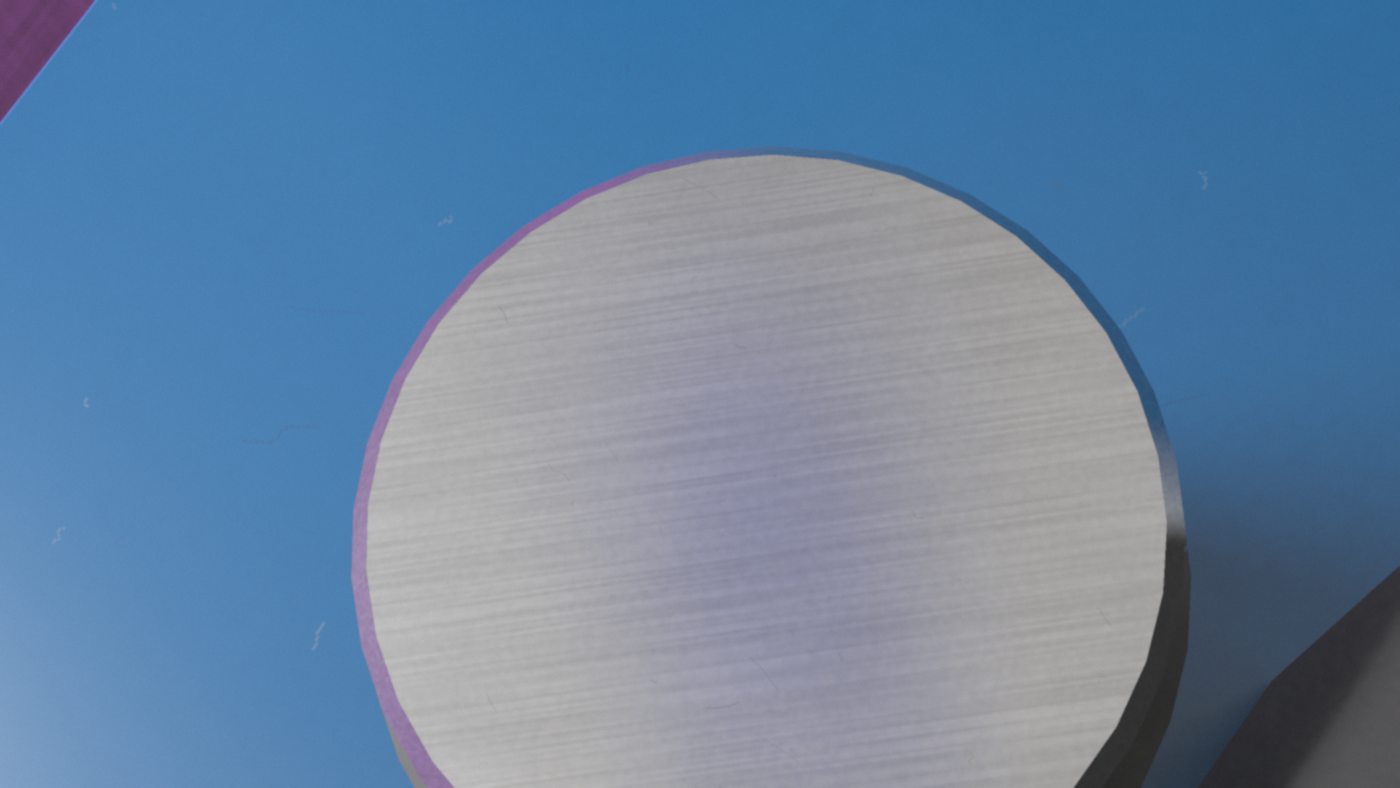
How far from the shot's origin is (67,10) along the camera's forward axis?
0.545 metres

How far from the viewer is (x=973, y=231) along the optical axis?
0.176 meters

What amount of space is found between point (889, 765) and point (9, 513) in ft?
0.665

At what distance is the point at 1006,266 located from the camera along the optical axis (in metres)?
0.175

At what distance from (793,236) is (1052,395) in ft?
0.098

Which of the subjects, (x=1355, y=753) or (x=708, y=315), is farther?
(x=708, y=315)

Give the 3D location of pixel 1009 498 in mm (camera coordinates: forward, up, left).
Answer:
(167, -10, -29)

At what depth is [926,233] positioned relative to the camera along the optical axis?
0.177m

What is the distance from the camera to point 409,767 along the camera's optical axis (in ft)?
0.600

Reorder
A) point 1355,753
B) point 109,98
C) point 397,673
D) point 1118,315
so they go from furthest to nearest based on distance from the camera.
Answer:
1. point 109,98
2. point 1118,315
3. point 397,673
4. point 1355,753

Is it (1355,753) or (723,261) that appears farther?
(723,261)

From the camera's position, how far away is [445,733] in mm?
164

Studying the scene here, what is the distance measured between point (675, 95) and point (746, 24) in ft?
0.063

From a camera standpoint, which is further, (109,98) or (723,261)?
(109,98)

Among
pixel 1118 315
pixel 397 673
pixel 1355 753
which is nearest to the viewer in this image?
pixel 1355 753

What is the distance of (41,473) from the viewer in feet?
1.022

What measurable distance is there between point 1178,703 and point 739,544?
13.8cm

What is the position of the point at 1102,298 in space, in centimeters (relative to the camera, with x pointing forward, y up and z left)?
(30.4, 1.6, -6.8)

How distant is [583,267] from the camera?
0.586 feet

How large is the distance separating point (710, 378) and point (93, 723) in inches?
6.61

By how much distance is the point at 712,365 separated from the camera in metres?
0.174

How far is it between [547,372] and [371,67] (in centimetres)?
17.4

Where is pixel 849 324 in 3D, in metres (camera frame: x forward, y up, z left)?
(0.174, 0.007, -0.015)
